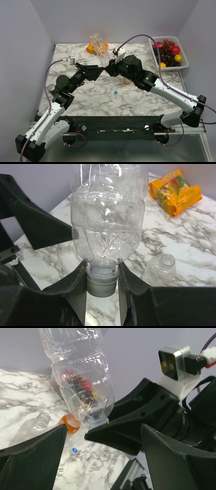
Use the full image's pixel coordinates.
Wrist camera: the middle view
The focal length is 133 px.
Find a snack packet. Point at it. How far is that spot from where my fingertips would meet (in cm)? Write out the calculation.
Where the fingertips would meet: pixel (103, 263), depth ≈ 14.9 cm
Snack packet: pixel (175, 192), depth ≈ 48.6 cm
Forward = object depth − fingertip depth = 48.6 − 14.9 = 33.7 cm
Right of the fingertips ≈ 25.4 cm
Down from the fingertips ≈ -21.5 cm
Straight-line distance = √(forward² + right² + down²) = √(33.7² + 25.4² + (-21.5)²) = 47.4 cm
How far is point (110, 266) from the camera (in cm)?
10.8
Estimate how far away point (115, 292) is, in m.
0.44
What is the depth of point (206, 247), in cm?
44.9
